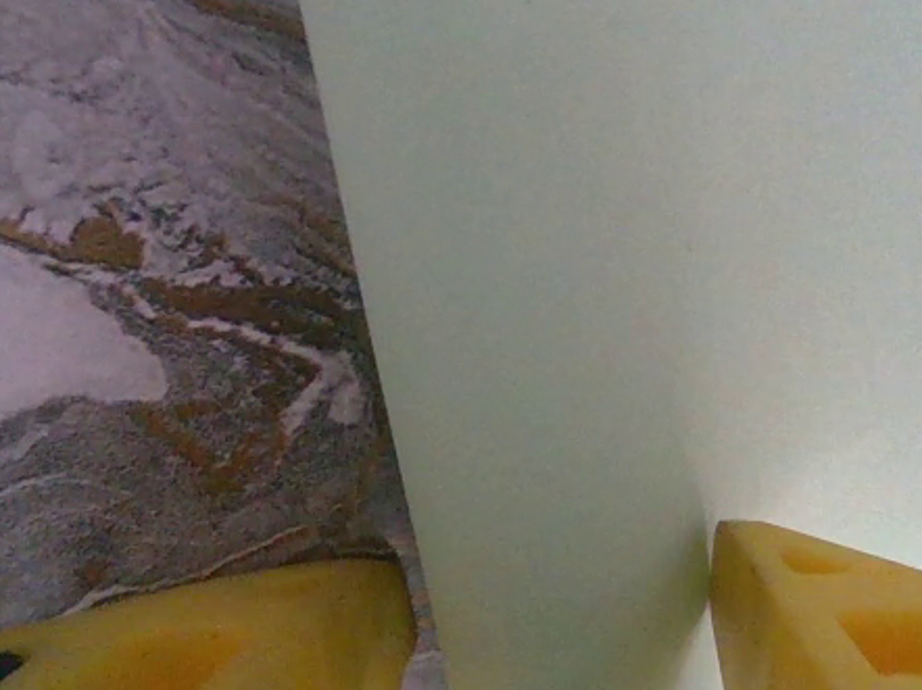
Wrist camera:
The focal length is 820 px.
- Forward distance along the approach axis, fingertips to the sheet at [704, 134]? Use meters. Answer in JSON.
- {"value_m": 0.008}
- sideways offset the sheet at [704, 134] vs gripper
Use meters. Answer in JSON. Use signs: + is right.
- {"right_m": 0.016}
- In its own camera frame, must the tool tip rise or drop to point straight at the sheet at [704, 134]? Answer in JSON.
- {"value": "up"}
